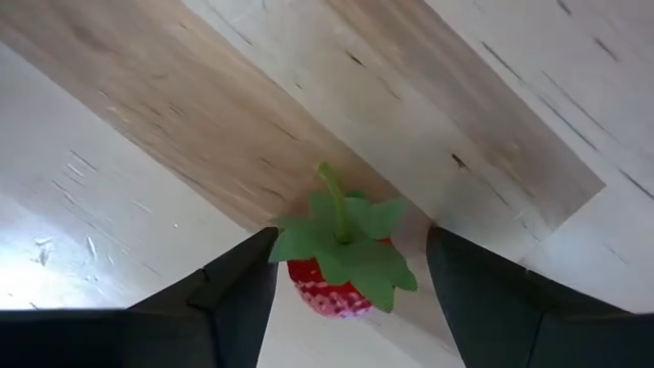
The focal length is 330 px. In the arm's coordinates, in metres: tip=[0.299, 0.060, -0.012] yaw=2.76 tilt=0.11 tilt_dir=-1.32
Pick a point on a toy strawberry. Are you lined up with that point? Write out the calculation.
Toy strawberry: at (342, 260)
Going straight down, the gripper lands at: (360, 245)
Error right in the image ≈ -0.004 m
Error up in the image ≈ 0.006 m (measured parallel to the ground, though from here the point appears below the landing spot)
Image right, in the arm's axes = (cos(yaw), sin(yaw)) = (cos(2.76), sin(2.76)) = (-0.928, 0.372)
Image up, in the arm's axes = (-sin(yaw), cos(yaw)) = (-0.372, -0.928)
Move = error right × image right + error up × image up = -0.004 × (-0.928, 0.372) + 0.006 × (-0.372, -0.928) = (0.001, -0.007) m
Goal = tip + move = (0.299, 0.060) + (0.001, -0.007) = (0.300, 0.053) m
Distance to move = √(0.001² + (-0.007)²) = 0.007 m
Lined up (within 0.02 m)? 0.007 < 0.02, so yes
